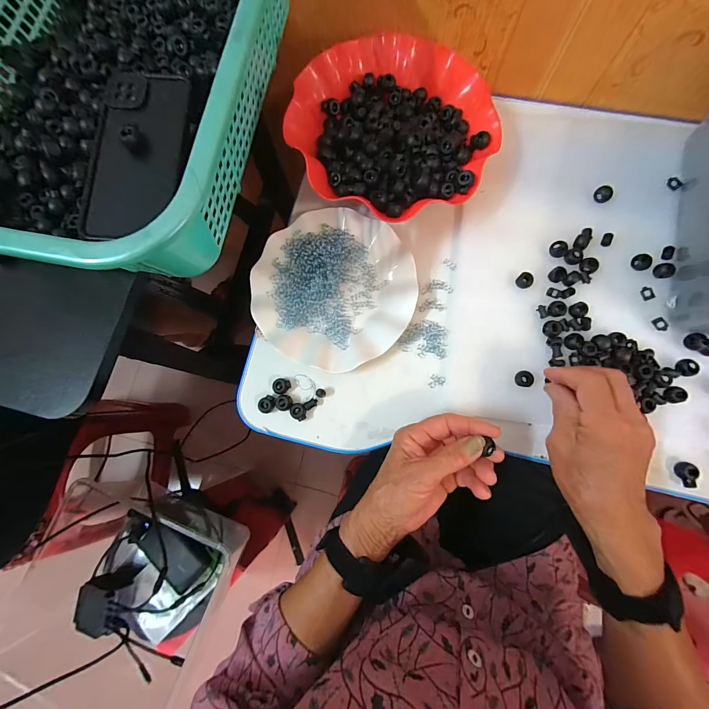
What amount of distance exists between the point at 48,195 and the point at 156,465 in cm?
77.2

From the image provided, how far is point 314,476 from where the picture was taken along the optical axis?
101.8 centimetres

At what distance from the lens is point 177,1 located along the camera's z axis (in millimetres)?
319

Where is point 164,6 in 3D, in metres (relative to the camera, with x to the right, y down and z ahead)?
(-0.187, -0.343, 0.320)

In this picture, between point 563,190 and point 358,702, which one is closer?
point 358,702

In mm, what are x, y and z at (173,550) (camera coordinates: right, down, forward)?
(-328, 356, 590)

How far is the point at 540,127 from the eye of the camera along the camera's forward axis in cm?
39.7

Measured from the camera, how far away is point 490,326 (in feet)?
1.19

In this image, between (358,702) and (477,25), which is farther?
(477,25)

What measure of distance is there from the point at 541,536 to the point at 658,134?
515 mm

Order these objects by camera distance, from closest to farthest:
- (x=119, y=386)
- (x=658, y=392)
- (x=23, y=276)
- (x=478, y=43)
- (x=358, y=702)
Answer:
1. (x=358, y=702)
2. (x=23, y=276)
3. (x=658, y=392)
4. (x=478, y=43)
5. (x=119, y=386)

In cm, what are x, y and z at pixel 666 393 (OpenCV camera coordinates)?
(31.6, 3.9, 33.0)

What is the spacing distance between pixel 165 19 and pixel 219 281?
294mm

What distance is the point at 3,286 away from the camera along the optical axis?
291mm

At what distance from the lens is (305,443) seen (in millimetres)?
359

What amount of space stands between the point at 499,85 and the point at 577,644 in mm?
689

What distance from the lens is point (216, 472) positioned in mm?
1052

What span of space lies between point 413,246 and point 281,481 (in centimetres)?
82.8

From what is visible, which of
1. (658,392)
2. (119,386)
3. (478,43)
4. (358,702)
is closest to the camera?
(358,702)

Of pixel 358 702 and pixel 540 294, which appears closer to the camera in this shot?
pixel 358 702

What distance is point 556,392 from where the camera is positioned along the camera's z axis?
0.977 feet

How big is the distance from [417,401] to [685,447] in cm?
27.1

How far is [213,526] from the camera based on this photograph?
0.64 m
